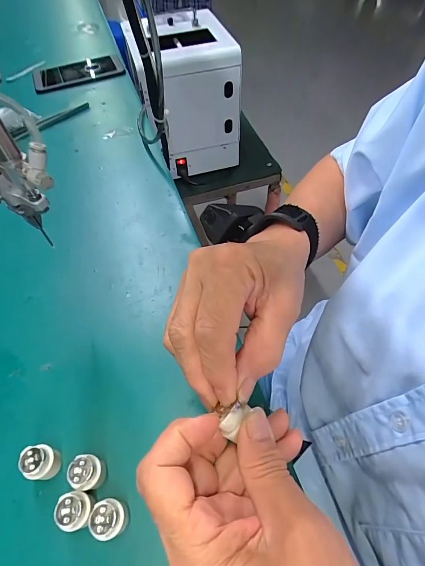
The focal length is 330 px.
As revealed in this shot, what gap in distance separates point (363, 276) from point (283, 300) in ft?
0.320

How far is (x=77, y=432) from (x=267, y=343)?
0.588 ft

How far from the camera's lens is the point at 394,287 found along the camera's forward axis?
229 millimetres

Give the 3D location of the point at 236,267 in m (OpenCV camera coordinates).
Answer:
(0.013, -0.008, 0.174)

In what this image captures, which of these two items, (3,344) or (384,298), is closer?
(384,298)

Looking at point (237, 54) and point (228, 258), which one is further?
point (237, 54)

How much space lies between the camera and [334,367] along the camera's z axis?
0.285 meters

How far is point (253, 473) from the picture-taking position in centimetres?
15.9

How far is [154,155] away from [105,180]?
7.6 centimetres

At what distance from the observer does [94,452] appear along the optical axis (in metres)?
0.251

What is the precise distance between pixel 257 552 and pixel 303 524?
0.078 ft

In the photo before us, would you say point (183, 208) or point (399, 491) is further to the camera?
point (183, 208)

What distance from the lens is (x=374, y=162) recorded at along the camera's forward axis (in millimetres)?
242

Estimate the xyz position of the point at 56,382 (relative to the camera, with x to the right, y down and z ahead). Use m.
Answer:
(-0.134, 0.085, 0.282)

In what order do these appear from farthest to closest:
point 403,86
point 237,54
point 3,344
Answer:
point 237,54 → point 3,344 → point 403,86

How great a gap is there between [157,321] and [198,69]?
0.584m

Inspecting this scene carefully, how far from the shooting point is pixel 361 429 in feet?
0.835

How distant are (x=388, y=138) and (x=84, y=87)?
58.2 cm

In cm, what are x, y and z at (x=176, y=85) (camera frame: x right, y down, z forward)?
(-7.7, -41.9, 69.2)

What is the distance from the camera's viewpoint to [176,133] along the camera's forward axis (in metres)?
0.842

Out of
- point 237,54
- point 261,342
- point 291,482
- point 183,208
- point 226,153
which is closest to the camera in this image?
point 291,482

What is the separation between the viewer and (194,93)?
0.726 metres

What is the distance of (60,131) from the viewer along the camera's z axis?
0.507 metres
